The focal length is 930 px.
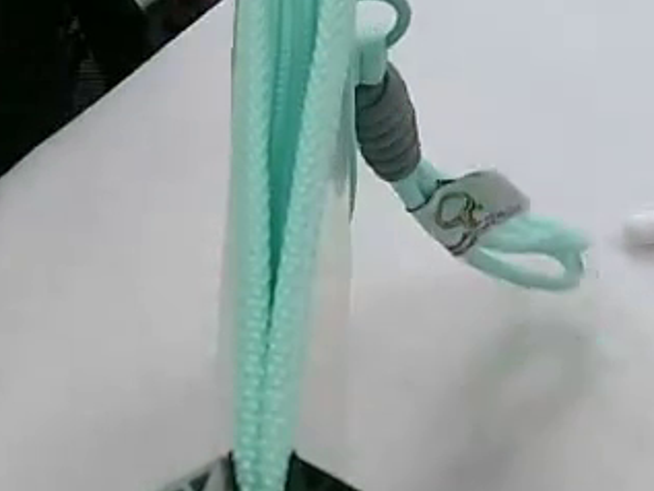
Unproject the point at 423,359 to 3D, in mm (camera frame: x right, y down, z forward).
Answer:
(36, 43, 344)

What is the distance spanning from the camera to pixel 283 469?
131 millimetres

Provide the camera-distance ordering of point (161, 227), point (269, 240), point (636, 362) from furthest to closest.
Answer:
point (161, 227) > point (636, 362) > point (269, 240)

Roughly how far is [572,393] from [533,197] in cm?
8.9

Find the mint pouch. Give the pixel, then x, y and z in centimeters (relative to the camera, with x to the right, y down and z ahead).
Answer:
(283, 166), at (-0.7, -1.4, 16.1)

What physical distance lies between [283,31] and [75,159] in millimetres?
309

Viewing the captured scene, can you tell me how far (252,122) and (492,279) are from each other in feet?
0.71

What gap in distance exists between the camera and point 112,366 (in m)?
0.38

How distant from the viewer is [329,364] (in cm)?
35.2

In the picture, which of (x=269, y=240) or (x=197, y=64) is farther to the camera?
(x=197, y=64)

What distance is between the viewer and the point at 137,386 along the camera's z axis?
14.52 inches

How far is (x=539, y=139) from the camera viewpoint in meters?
0.39

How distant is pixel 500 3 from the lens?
447mm

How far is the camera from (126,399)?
36.6 centimetres

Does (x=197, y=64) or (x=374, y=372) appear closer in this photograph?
(x=374, y=372)

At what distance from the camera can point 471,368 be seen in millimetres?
338

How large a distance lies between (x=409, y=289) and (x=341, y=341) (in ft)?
0.11

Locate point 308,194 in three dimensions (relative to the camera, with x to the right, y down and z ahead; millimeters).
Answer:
(-3, -8, 153)
